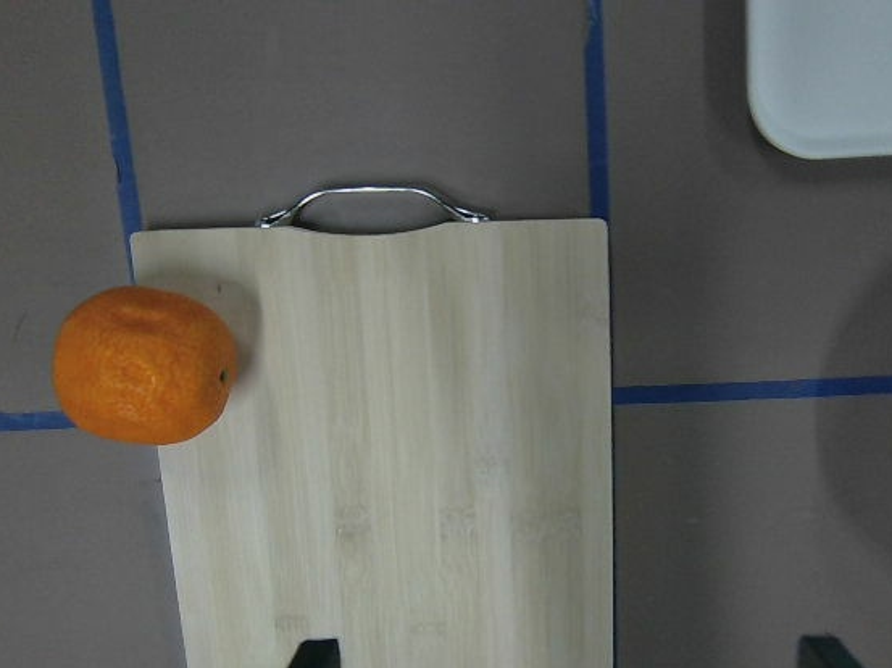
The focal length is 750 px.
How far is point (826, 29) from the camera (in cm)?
36.3
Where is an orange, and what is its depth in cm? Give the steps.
Position in the image: (147, 359)
Opposite edges: (134, 441), (156, 289)
Size in pixels = sqrt((156 - 134)**2 + (441 - 289)**2) = 154 px
Real size ~ 6.9 cm
Depth = focal length * real size / size in pixels = 750 * 6.9 / 154 = 33.6 cm
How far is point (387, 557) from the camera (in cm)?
41.6
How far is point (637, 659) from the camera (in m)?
0.439
